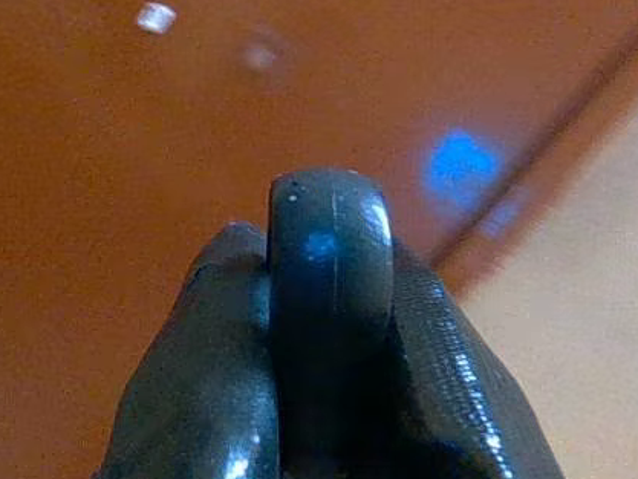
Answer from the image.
Range to the spot at pixel (519, 251) in inches? Leave out the unit. -> 22.9
depth of the spot at pixel (337, 285)
(Unit: inches) Leave out the unit. -> 2.6
Please give distance of the spot at pixel (623, 187) from the spot at pixel (519, 251). (Unit: inches) Leave out the unit. -> 4.1
Judging from the image, how far is the spot at pixel (274, 198) from the spot at pixel (337, 285) in inches? Leave out the unit. -> 0.5
Which is farther from the spot the photo was taken from, the spot at pixel (274, 198) or the spot at pixel (623, 187)? -> spot at pixel (623, 187)
What's the depth of the spot at pixel (331, 267) in this frame in inches? Leave out the unit. -> 2.6
What's the distance to the spot at pixel (614, 110) from the camera position in inches? Leave out the unit. -> 22.9
Could you estimate how far the spot at pixel (609, 127) is from the camera in inches? Leave out the unit. -> 22.9
